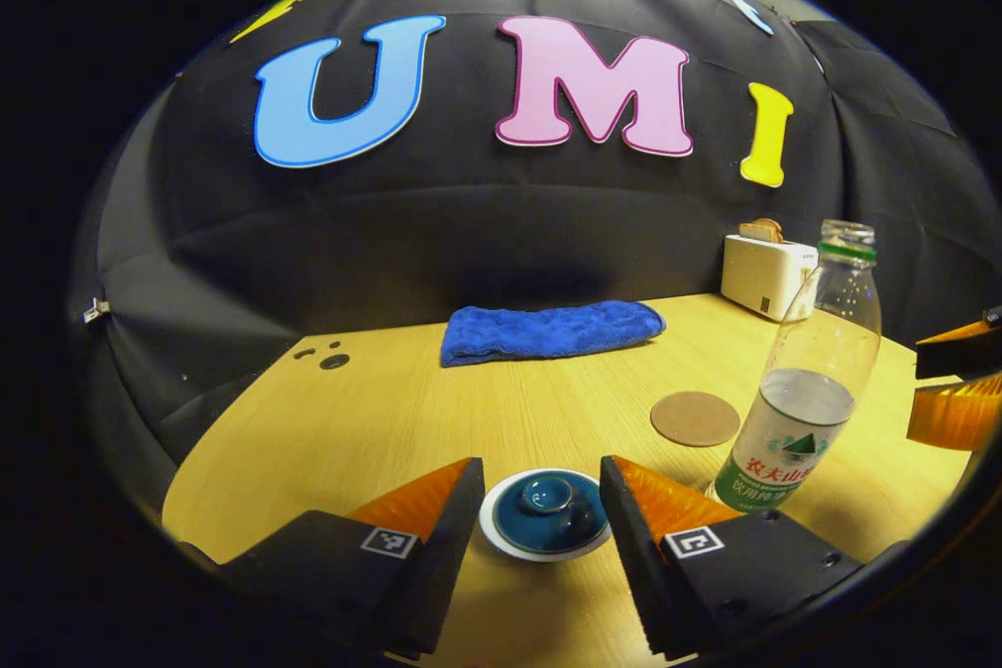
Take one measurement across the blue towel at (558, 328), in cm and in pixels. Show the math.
Real span ≈ 34.5 cm
Edge pixels: (443, 338), (664, 320)
Span in the image = √((664 - 443)² + (338 - 320)²) = 222 px
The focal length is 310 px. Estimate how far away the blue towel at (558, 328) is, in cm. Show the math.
Depth = focal length · real span / span in the image = 310 · 34.5 / 222 = 48.2 cm
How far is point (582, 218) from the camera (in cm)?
51.2
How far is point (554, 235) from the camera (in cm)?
52.0
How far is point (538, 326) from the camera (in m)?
0.528
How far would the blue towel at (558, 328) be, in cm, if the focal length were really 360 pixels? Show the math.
Depth = focal length · real span / span in the image = 360 · 34.5 / 222 = 55.9 cm
